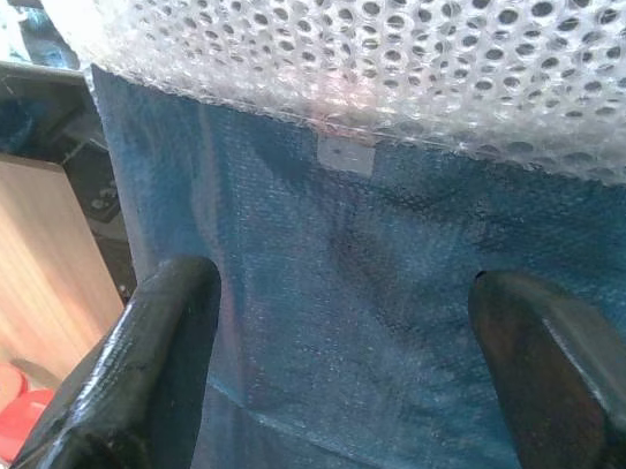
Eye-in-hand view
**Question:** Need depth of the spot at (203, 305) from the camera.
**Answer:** 8.3 centimetres

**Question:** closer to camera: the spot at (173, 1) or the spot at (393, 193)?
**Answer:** The spot at (173, 1)

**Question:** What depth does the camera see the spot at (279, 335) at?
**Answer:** 26.0 centimetres

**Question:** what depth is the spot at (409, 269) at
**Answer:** 20.4 centimetres

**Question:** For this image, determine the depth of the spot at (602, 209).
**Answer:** 16.1 centimetres

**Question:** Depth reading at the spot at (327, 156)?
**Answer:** 18.2 centimetres

